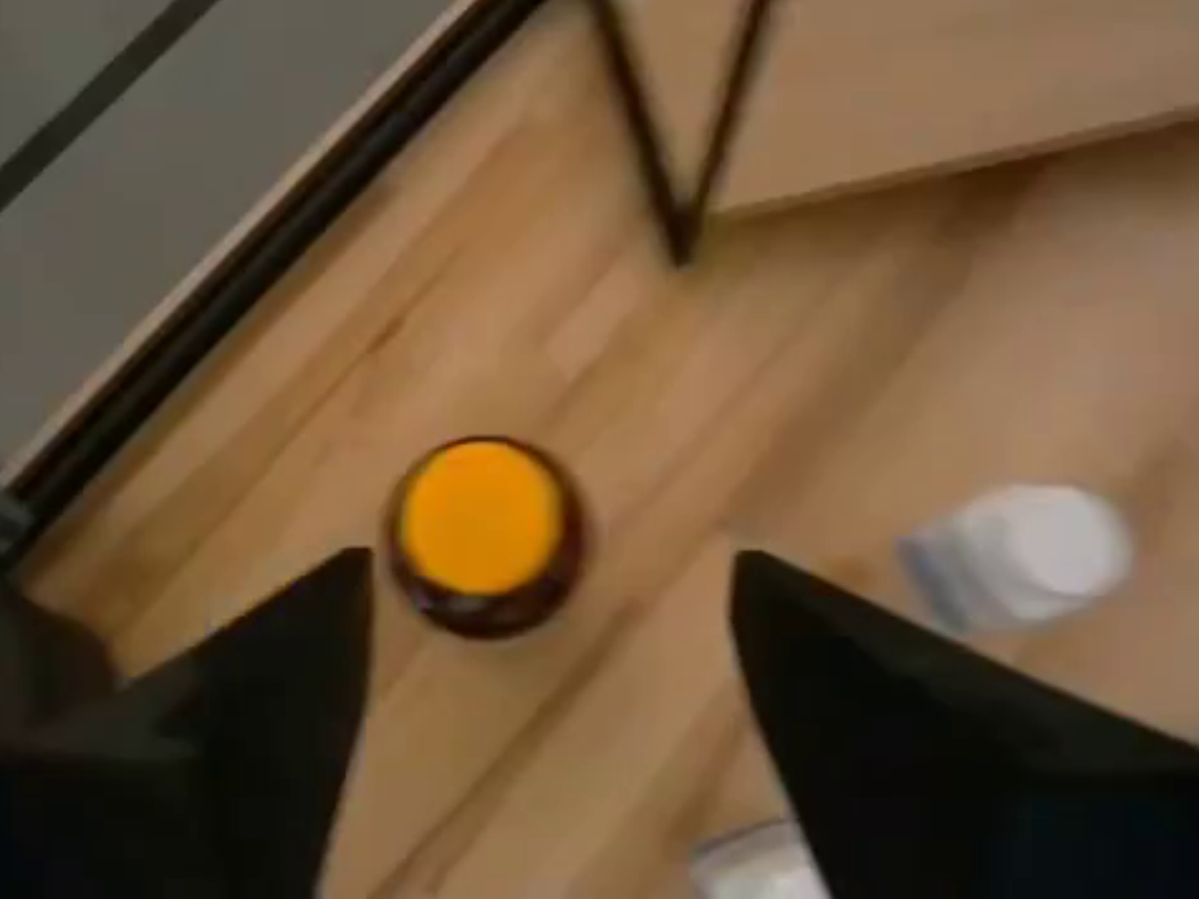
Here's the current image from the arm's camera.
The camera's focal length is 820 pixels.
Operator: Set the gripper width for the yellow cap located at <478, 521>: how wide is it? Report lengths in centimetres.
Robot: Around 4.8 centimetres, I'd say.
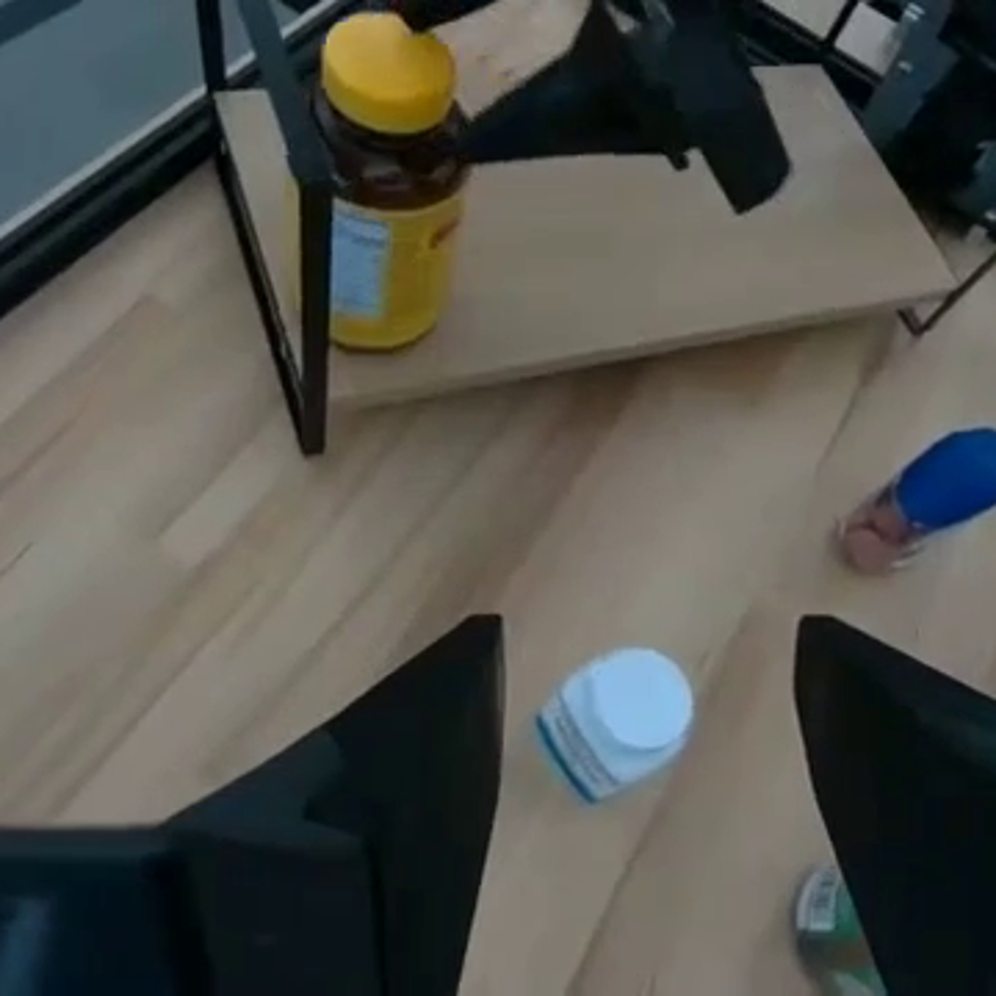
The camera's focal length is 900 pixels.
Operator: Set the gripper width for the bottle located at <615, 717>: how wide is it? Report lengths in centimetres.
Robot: Around 4.9 centimetres, I'd say.
